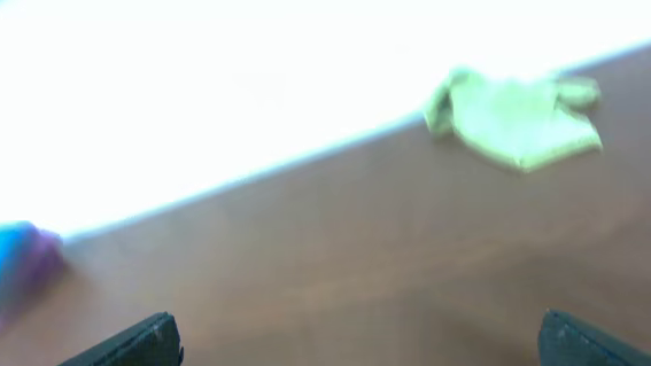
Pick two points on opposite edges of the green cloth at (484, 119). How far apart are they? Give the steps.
Physical span ≈ 22.1 cm
Edge pixels: (425, 115), (594, 128)
Span in the image = sqrt((594 - 425)^2 + (128 - 115)^2) = 169 px
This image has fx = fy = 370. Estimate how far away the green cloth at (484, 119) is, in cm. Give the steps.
Depth = focal length * physical span / span in the image = 370 * 22.1 / 169 = 48.4 cm
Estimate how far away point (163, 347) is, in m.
0.089
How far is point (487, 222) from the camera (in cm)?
38.9
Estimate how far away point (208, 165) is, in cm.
66.7
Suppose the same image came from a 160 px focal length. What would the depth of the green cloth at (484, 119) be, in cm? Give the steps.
Depth = focal length * physical span / span in the image = 160 * 22.1 / 169 = 20.9 cm
